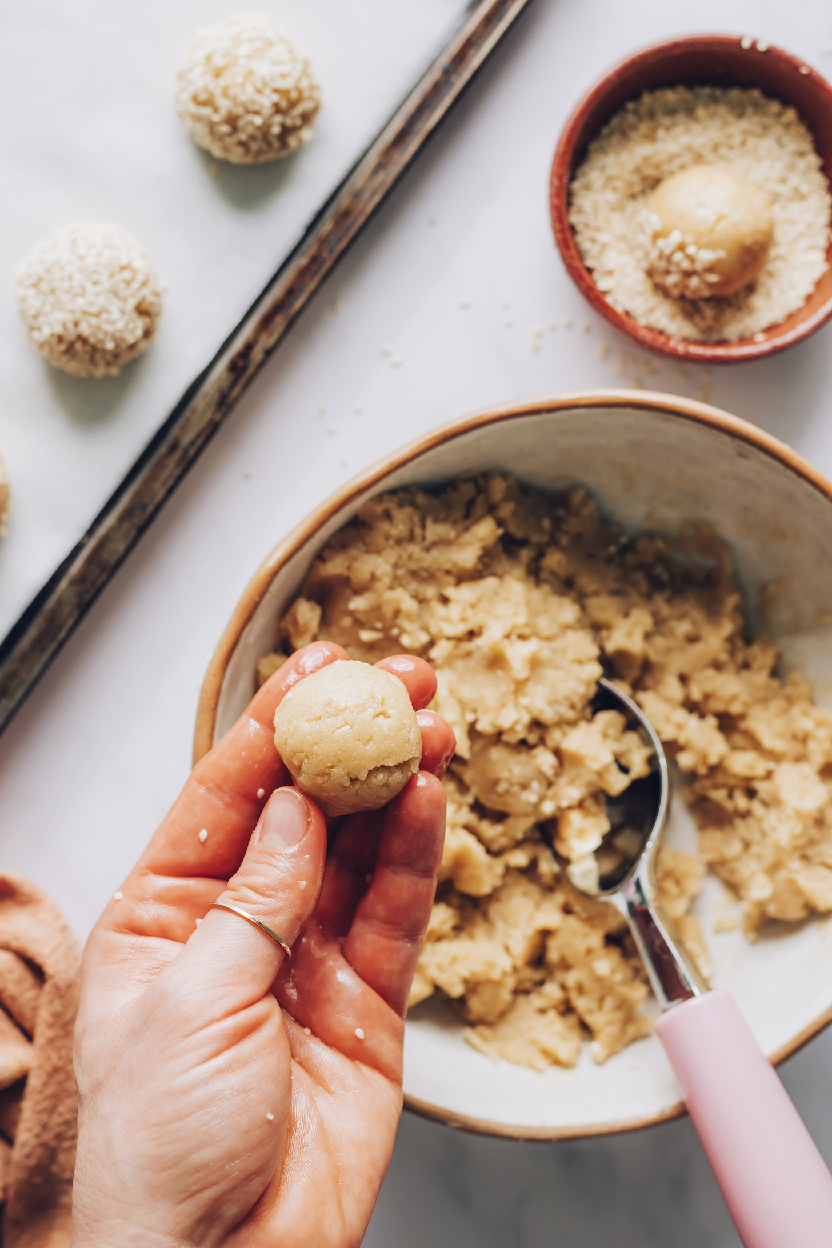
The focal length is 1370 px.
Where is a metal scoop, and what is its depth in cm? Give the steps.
Pixel: (642, 863)
Edge pixels: (609, 680), (664, 1007)
Span in the image = sqrt((664 - 609)^2 + (1007 - 680)^2) = 332 px
Actual span: about 8.6 cm
Depth = focal length * actual span / span in the image = 1370 * 8.6 / 332 = 35.5 cm
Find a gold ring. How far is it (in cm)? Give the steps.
Pixel: (252, 921)
Edge pixels: (212, 901), (291, 950)
Span in the image = sqrt((291 - 212)^2 + (950 - 901)^2) = 93 px
Actual span: about 1.9 cm
Depth = focal length * actual span / span in the image = 1370 * 1.9 / 93 = 28.0 cm
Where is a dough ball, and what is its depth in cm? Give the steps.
Pixel: (348, 736)
Edge pixels: (327, 667), (371, 809)
Span in the image = sqrt((371 - 327)^2 + (809 - 667)^2) = 149 px
Actual span: about 3.2 cm
Depth = focal length * actual span / span in the image = 1370 * 3.2 / 149 = 29.4 cm
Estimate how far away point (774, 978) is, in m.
0.357
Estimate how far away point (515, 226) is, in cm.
39.6
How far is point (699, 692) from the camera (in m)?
0.366
